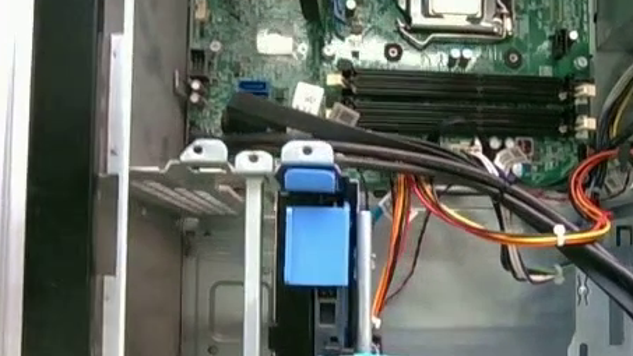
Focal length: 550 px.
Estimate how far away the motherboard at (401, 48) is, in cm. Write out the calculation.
True span ~ 24.4 cm
Edges: (189, 48), (590, 48)
Span in the image = 590 - 189 = 401 px
Distance from the camera = focal length * true span / span in the image = 550 * 24.4 / 401 = 33.5 cm
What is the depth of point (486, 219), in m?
0.351
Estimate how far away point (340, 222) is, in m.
0.185
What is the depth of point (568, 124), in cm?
33.2
